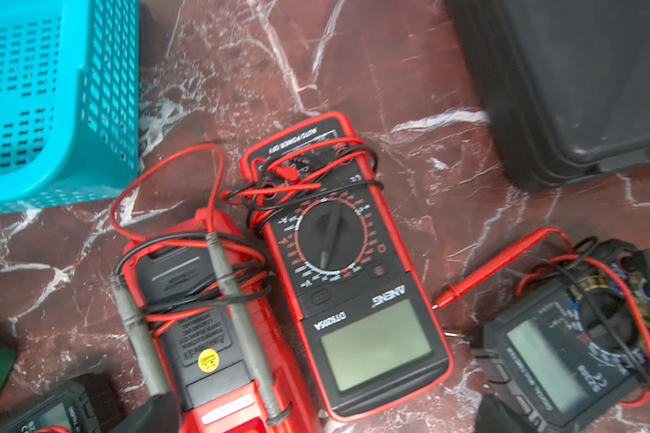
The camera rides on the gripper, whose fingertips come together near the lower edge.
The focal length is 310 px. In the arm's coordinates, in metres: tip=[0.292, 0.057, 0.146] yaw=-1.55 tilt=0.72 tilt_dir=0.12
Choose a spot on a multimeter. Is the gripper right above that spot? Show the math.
Multimeter: pixel (376, 347)
Spot straight below the gripper: (336, 362)
Gap right in the image ≈ 0.025 m
Gap up in the image ≈ 0.009 m
Image right, in the arm's axes = (cos(yaw), sin(yaw)) = (cos(-1.55), sin(-1.55)) = (0.021, -1.000)
Image up, in the arm's axes = (-sin(yaw), cos(yaw)) = (1.000, 0.021)
Move = gap right × image right + gap up × image up = 0.025 × (0.021, -1.000) + 0.009 × (1.000, 0.021) = (0.010, -0.025) m
Goal = tip + move = (0.292, 0.057) + (0.010, -0.025) = (0.302, 0.032) m
Distance to move = √(0.010² + (-0.025)²) = 0.027 m
Lined up (within 0.02 m)? 0.027 ≥ 0.02, so no
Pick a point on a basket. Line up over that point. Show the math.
Basket: pixel (14, 38)
Spot straight below the gripper: (336, 362)
Gap right in the image ≈ -0.312 m
Gap up in the image ≈ 0.268 m
Image right, in the arm's axes = (cos(yaw), sin(yaw)) = (cos(-1.55), sin(-1.55)) = (0.021, -1.000)
Image up, in the arm's axes = (-sin(yaw), cos(yaw)) = (1.000, 0.021)
Move = gap right × image right + gap up × image up = -0.312 × (0.021, -1.000) + 0.268 × (1.000, 0.021) = (0.261, 0.318) m
Goal = tip + move = (0.292, 0.057) + (0.261, 0.318) = (0.553, 0.375) m
Distance to move = √(0.261² + 0.318²) = 0.411 m
Already lined up (within 0.02 m)? 0.411 ≥ 0.02, so no
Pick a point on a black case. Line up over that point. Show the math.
Black case: pixel (618, 55)
Spot straight below the gripper: (336, 362)
Gap right in the image ≈ 0.168 m
Gap up in the image ≈ 0.166 m
Image right, in the arm's axes = (cos(yaw), sin(yaw)) = (cos(-1.55), sin(-1.55)) = (0.021, -1.000)
Image up, in the arm's axes = (-sin(yaw), cos(yaw)) = (1.000, 0.021)
Move = gap right × image right + gap up × image up = 0.168 × (0.021, -1.000) + 0.166 × (1.000, 0.021) = (0.170, -0.165) m
Goal = tip + move = (0.292, 0.057) + (0.170, -0.165) = (0.462, -0.108) m
Distance to move = √(0.170² + (-0.165)²) = 0.237 m
Already lined up (within 0.02 m)? 0.237 ≥ 0.02, so no
